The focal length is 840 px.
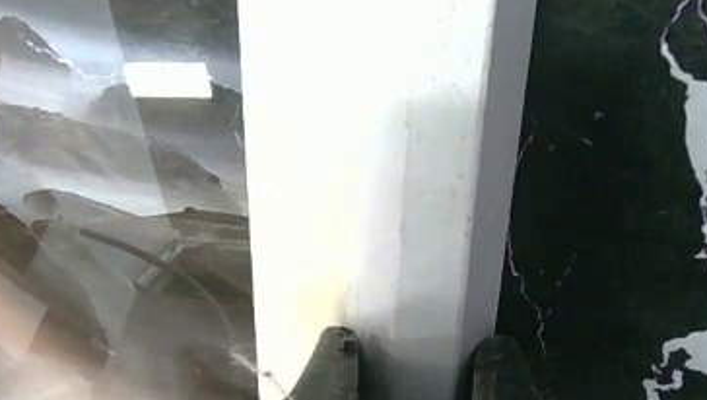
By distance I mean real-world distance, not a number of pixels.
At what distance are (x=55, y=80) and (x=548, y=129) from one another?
0.280ft

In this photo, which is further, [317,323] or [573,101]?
[317,323]

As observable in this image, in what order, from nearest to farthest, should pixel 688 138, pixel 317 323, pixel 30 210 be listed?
pixel 688 138
pixel 317 323
pixel 30 210

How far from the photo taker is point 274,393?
16.3cm

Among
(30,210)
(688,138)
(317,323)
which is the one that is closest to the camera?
(688,138)

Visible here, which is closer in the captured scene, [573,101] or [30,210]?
[573,101]

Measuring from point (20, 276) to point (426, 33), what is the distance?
0.108m

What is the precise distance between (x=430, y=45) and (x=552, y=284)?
49 mm

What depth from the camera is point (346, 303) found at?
14.2 cm

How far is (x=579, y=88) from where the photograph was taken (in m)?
0.125

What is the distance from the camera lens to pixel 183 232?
0.517 feet

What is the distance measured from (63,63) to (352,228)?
0.058m

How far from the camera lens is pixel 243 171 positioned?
14.7cm

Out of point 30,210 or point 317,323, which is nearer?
point 317,323

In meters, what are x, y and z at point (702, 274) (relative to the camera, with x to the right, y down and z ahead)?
(0.056, 0.012, 0.129)

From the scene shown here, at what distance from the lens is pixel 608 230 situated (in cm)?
13.2

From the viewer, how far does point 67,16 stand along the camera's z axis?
0.485 ft

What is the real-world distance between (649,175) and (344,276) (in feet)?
0.170

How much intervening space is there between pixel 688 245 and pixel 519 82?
0.037 meters

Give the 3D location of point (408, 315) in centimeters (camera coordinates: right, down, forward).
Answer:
(0.9, 1.8, 13.2)

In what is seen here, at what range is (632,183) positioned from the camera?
0.417 ft

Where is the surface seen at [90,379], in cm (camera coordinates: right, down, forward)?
(-5.6, 3.9, 18.8)

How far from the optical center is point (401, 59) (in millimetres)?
120
